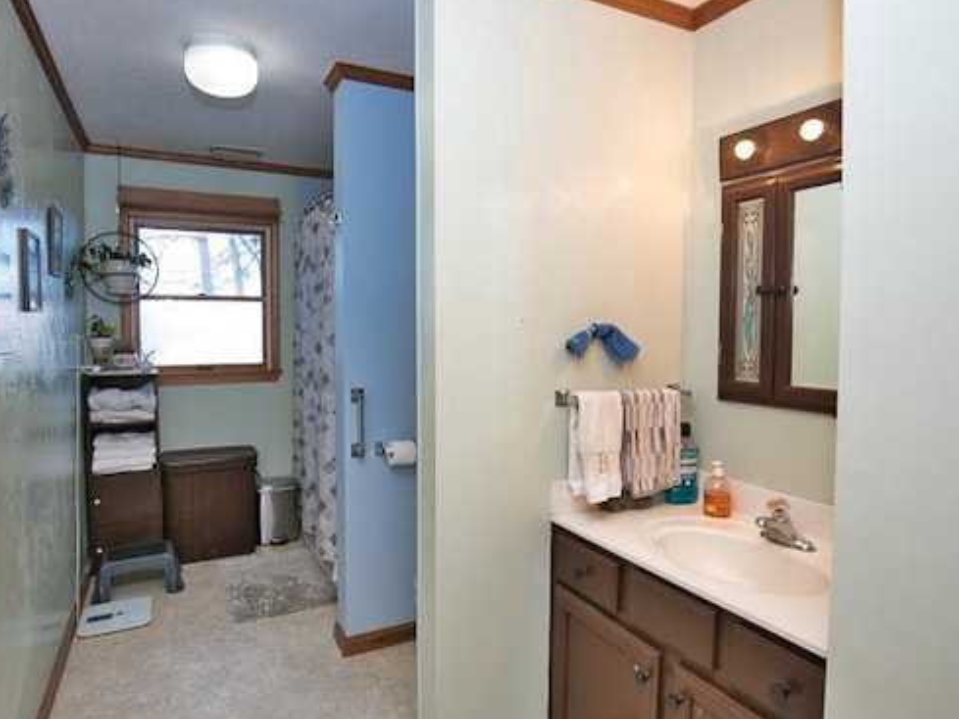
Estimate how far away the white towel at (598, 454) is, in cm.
177.0
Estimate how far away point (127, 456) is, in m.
3.35
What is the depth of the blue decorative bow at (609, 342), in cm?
187.4
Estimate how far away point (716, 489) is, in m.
1.85
